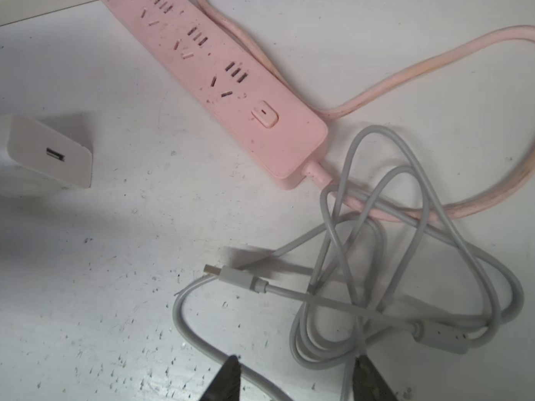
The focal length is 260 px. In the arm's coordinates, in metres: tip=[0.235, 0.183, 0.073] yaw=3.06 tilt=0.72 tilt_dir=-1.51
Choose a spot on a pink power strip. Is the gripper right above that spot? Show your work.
Pink power strip: pixel (264, 115)
Going straight down, the gripper lands at: (309, 339)
Gap right in the picture ≈ -0.024 m
Gap up in the picture ≈ 0.122 m
Picture right, in the arm's axes = (cos(yaw), sin(yaw)) = (cos(3.06), sin(3.06)) = (-0.997, 0.082)
Picture up, in the arm's axes = (-sin(yaw), cos(yaw)) = (-0.082, -0.997)
Move = gap right × picture right + gap up × picture up = -0.024 × (-0.997, 0.082) + 0.122 × (-0.082, -0.997) = (0.014, -0.124) m
Target = tip + move = (0.235, 0.183) + (0.014, -0.124) = (0.249, 0.059) m
Length of the move = √(0.014² + (-0.124)²) = 0.125 m
Lined up (within 0.02 m)? 0.125 ≥ 0.02, so no
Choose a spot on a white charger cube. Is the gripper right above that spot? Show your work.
White charger cube: pixel (5, 155)
Going straight down, the gripper lands at: (309, 339)
Gap right in the picture ≈ -0.171 m
Gap up in the picture ≈ 0.095 m
Picture right, in the arm's axes = (cos(yaw), sin(yaw)) = (cos(3.06), sin(3.06)) = (-0.997, 0.082)
Picture up, in the arm's axes = (-sin(yaw), cos(yaw)) = (-0.082, -0.997)
Move = gap right × picture right + gap up × picture up = -0.171 × (-0.997, 0.082) + 0.095 × (-0.082, -0.997) = (0.163, -0.109) m
Target = tip + move = (0.235, 0.183) + (0.163, -0.109) = (0.398, 0.074) m
Length of the move = √(0.163² + (-0.109)²) = 0.196 m
Lined up (within 0.02 m)? 0.196 ≥ 0.02, so no
